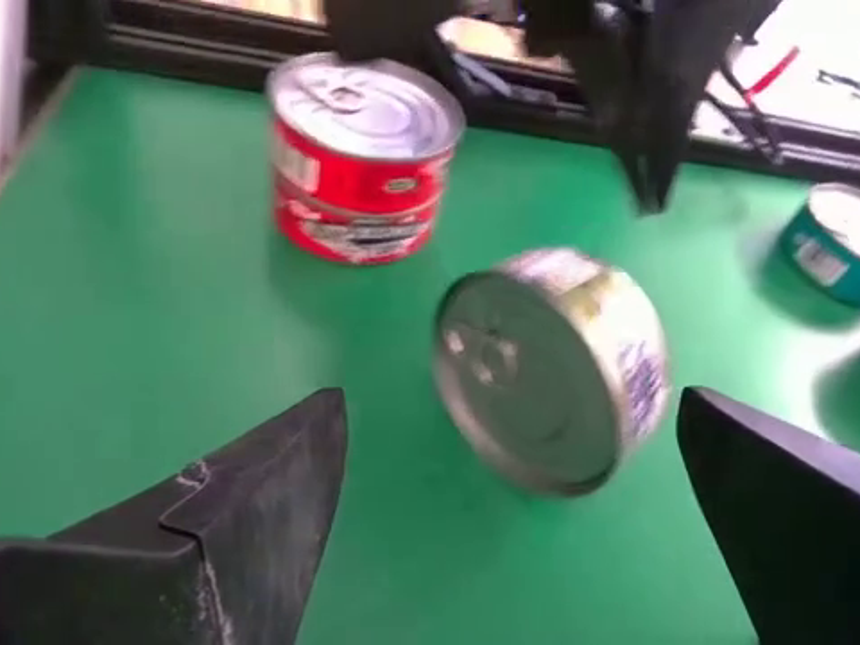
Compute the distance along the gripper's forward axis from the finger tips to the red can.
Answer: 0.149 m or so.
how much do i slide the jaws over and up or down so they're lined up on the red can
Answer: Jog 0.055 m left and 0.035 m up.
